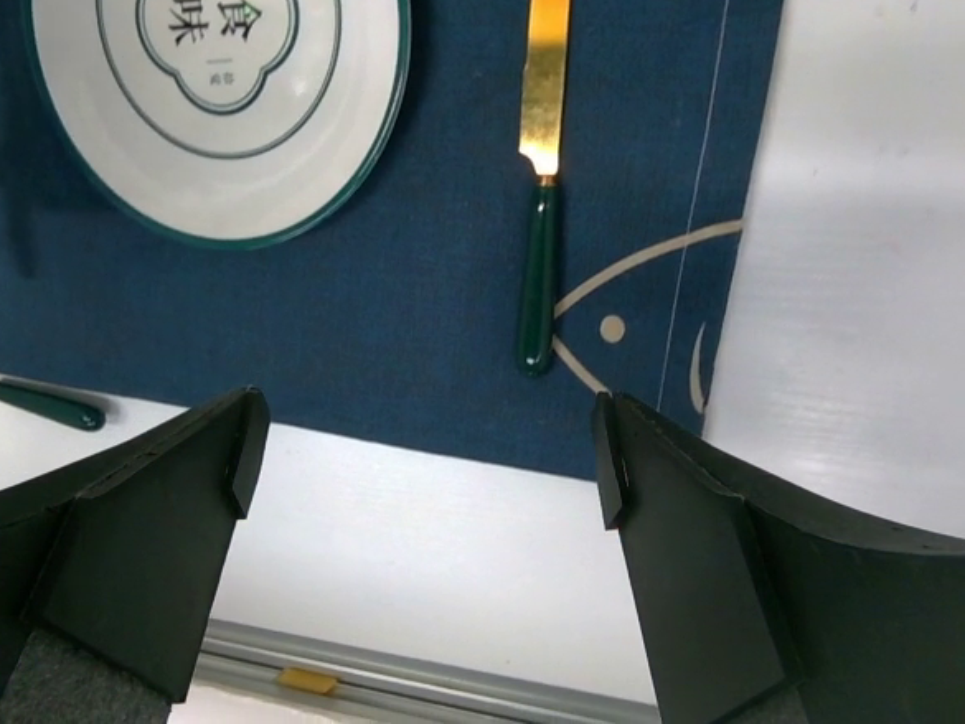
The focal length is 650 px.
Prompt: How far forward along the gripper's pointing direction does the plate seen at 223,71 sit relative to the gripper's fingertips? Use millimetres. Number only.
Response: 183

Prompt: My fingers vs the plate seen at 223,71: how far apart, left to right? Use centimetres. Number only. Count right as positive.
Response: -9.5

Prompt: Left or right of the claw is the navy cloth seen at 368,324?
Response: left

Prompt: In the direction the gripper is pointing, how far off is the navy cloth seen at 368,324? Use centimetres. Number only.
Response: 11.1

